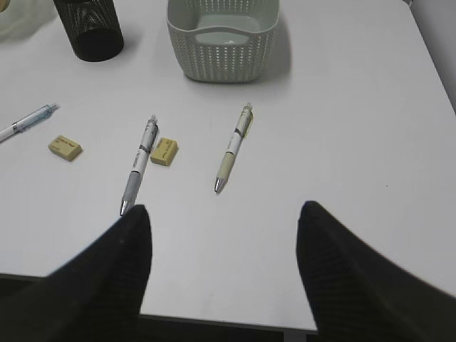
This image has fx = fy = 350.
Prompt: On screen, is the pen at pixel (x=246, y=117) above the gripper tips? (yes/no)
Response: Yes.

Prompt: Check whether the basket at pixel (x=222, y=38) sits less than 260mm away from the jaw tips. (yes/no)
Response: No

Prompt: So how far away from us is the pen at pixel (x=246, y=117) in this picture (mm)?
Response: Approximately 448mm.

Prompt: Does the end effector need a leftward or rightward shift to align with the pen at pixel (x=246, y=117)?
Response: Should be right.

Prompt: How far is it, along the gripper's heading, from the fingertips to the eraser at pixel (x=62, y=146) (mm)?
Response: About 291mm.

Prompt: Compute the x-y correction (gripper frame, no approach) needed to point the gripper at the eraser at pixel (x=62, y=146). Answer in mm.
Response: Go 189mm to the left and 87mm down.

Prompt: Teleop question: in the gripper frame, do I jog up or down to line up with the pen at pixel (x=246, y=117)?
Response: Move down.

